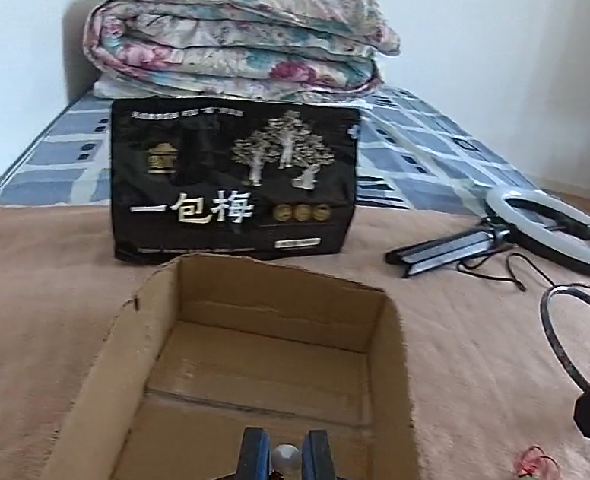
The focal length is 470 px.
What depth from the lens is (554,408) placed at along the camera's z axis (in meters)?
0.33

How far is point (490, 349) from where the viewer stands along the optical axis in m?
0.39

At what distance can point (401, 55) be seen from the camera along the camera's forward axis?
5.161 feet

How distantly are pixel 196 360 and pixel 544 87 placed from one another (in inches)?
75.48

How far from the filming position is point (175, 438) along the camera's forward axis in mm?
262

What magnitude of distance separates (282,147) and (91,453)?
1.009 ft

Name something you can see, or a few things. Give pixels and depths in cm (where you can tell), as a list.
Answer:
- open cardboard box (394,377): 27.8 cm
- grey pearl bead (286,457)
- folded tripod (450,249): 50.5 cm
- folded floral quilt (235,35): 100.8 cm
- black snack bag (235,187): 42.6 cm

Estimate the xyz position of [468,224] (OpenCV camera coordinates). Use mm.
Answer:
(235, -27, 609)

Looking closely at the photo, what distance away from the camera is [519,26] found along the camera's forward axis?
1555 millimetres

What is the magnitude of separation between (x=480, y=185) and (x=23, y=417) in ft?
2.57

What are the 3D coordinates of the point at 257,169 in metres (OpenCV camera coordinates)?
(-0.034, -0.066, 0.429)

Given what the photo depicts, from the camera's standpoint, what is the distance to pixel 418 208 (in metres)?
0.66

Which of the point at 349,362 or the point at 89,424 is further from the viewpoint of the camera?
the point at 349,362

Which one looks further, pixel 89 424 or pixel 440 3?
pixel 440 3

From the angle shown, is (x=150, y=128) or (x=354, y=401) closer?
(x=354, y=401)

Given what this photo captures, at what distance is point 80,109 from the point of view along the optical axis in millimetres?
945

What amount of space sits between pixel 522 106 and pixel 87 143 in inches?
65.63

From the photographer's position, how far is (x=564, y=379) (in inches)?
14.37
